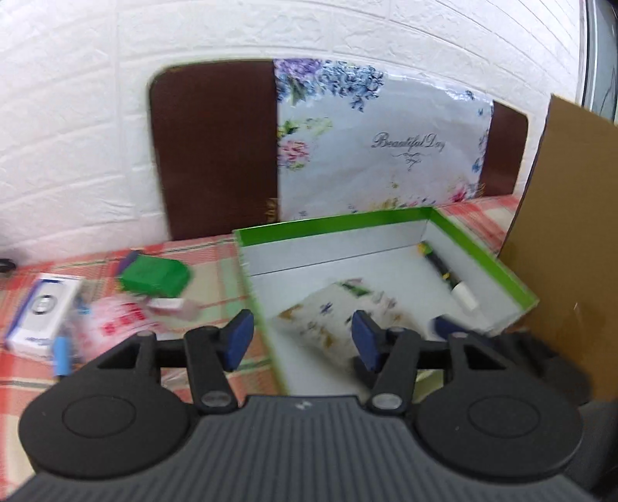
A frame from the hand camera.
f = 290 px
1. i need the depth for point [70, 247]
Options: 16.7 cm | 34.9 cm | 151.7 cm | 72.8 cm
34.9 cm
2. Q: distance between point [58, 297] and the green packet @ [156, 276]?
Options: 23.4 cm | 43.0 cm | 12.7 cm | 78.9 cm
12.7 cm
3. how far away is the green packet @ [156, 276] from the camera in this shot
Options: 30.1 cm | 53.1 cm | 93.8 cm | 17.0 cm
30.1 cm
